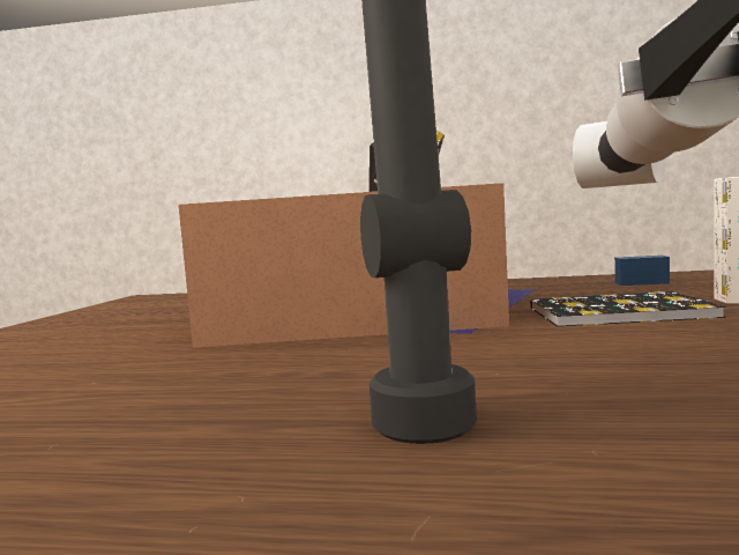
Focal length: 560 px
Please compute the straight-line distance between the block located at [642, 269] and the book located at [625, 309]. 12.0 in
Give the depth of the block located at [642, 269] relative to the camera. 36.4 in
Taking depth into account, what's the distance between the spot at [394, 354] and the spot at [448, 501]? 4.2 in
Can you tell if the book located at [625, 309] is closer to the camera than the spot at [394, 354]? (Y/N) N
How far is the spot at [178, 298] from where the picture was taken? 45.4 in
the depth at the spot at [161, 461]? 13.6 in
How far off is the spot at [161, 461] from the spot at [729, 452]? 12.9 in
